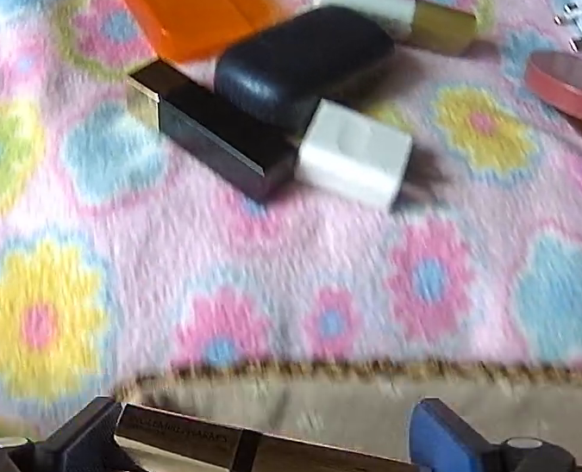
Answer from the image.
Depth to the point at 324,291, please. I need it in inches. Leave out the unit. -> 9.4
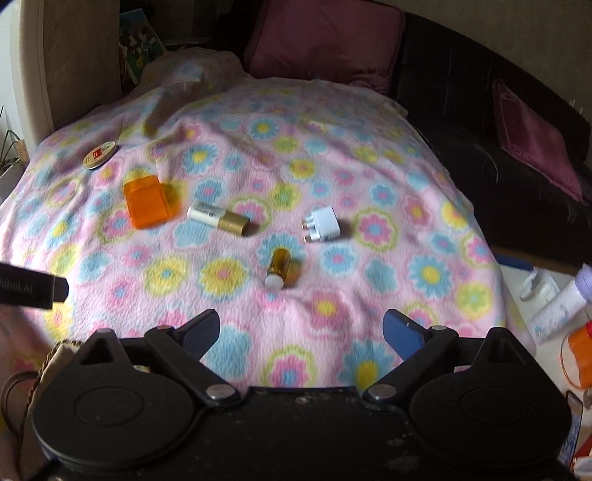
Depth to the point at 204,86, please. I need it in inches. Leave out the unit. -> 26.7
